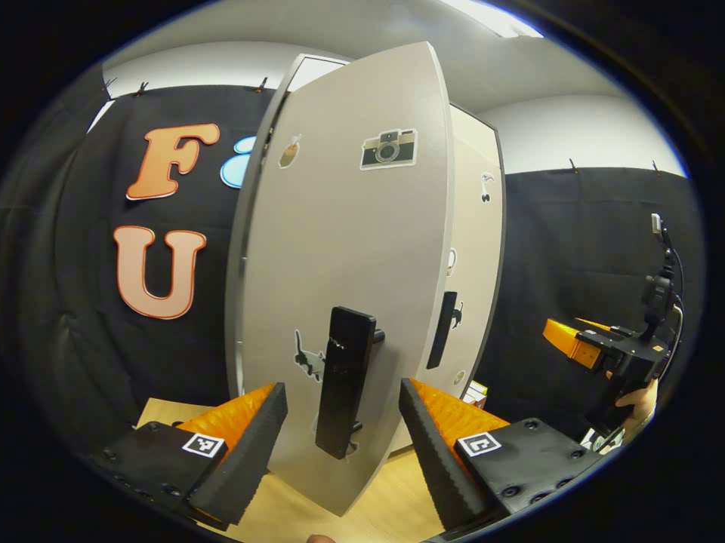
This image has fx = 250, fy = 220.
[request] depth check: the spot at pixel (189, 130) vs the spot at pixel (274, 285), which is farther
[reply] The spot at pixel (189, 130), I'd say.
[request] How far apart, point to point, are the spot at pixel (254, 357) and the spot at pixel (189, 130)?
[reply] Just about 84.6 centimetres.
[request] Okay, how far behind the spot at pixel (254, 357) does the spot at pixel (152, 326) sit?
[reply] 24.8 centimetres farther.
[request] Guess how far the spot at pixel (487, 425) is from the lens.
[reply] I'd say 7.9 centimetres.
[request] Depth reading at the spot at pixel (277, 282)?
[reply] The depth is 25.9 centimetres.
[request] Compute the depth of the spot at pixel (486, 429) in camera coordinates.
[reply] Its depth is about 7.6 centimetres.
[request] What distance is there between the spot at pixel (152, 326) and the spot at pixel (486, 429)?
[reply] About 85.9 centimetres, straight-line.
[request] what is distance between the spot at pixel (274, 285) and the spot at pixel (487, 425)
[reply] I'd say 25.3 centimetres.
